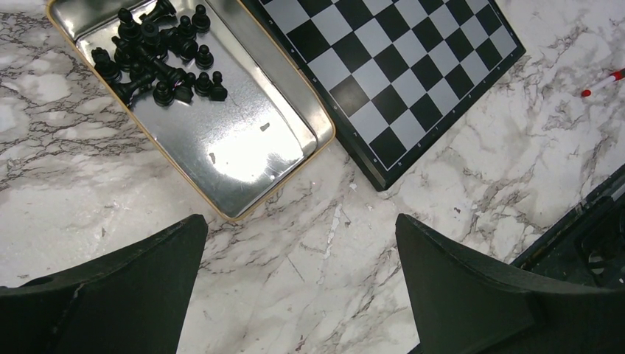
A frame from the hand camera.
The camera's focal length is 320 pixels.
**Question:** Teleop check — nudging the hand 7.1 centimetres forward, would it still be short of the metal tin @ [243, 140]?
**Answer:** Yes.

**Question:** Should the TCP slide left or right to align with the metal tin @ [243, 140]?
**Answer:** Left.

